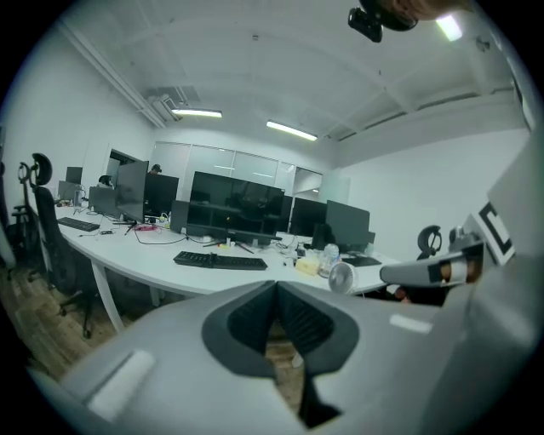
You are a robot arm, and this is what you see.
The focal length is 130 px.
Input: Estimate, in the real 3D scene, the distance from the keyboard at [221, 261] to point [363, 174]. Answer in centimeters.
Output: 334
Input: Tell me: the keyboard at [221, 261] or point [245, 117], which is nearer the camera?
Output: keyboard at [221, 261]
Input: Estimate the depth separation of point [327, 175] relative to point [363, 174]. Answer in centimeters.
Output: 94
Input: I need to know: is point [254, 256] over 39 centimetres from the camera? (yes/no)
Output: Yes
